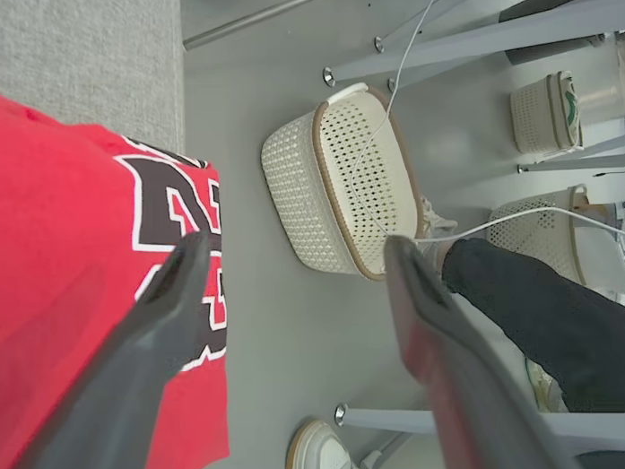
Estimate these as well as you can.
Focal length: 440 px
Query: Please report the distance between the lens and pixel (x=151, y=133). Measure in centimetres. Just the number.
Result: 21.3
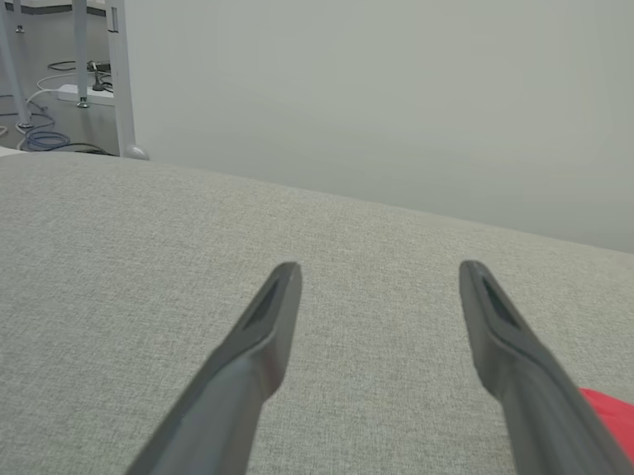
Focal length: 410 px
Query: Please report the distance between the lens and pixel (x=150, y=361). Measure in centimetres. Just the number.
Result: 23.1
